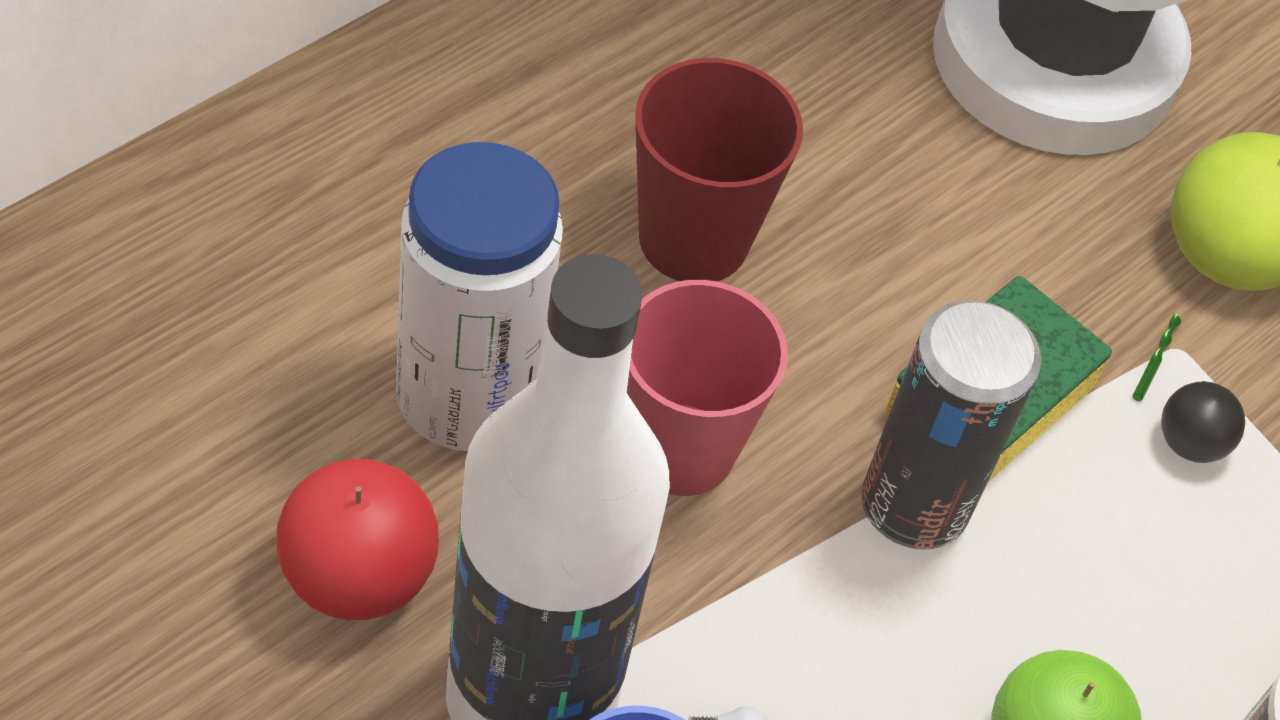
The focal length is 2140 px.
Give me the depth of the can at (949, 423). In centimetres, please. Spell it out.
ninety-two centimetres
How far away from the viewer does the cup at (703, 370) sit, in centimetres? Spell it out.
one hundred one centimetres
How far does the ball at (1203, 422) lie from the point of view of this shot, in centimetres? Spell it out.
one hundred two centimetres
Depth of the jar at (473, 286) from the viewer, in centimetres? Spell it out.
ninety centimetres
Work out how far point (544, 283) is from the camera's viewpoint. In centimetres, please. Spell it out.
ninety-two centimetres
